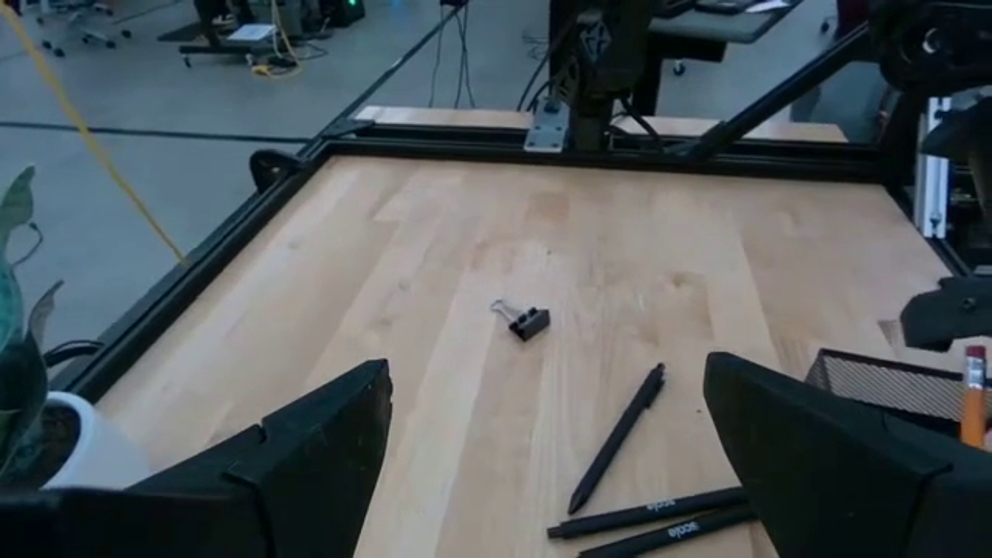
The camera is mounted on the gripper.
<question>Give the distance from the end effector fingertips to the black pen seen at (653, 385). Answer in centimetres.</question>
<answer>29.7 centimetres</answer>
<question>how much further forward from the jaw tips to the black binder clip
Answer in centimetres.</question>
<answer>29.6 centimetres</answer>
